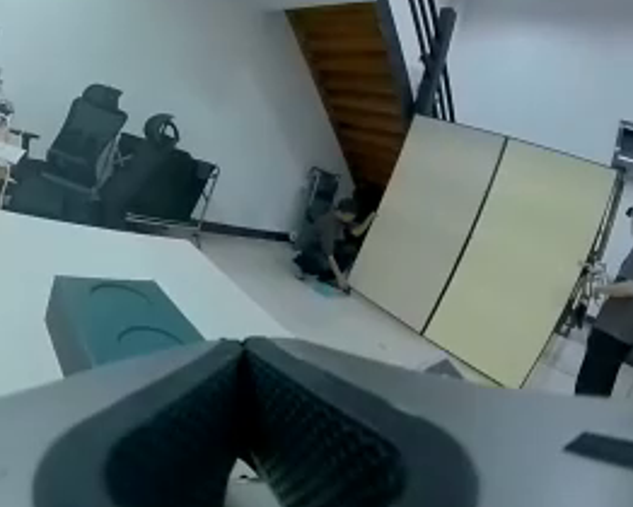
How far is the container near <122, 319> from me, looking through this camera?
0.465 m
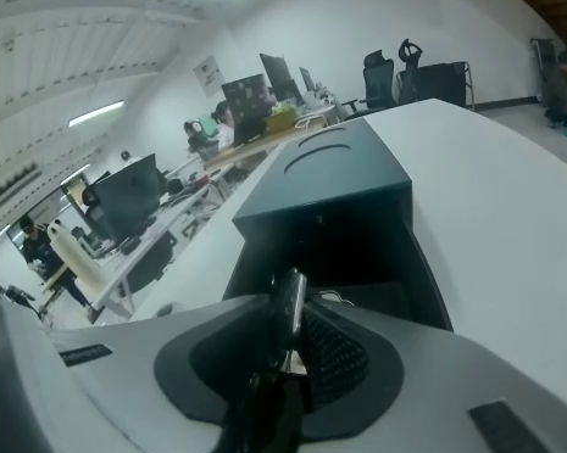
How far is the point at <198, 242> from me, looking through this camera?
0.381 m
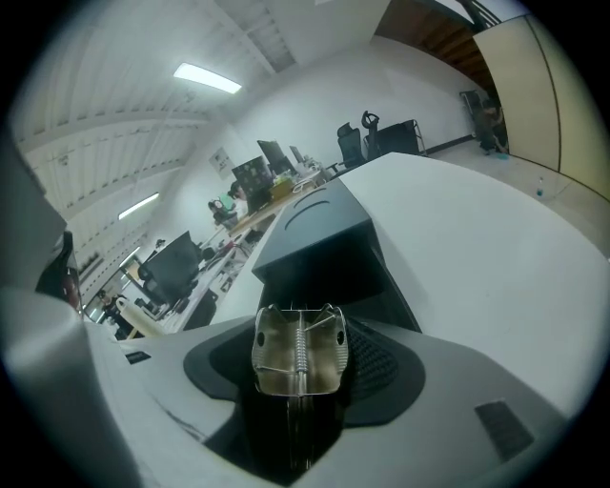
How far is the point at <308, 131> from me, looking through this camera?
2.863 m
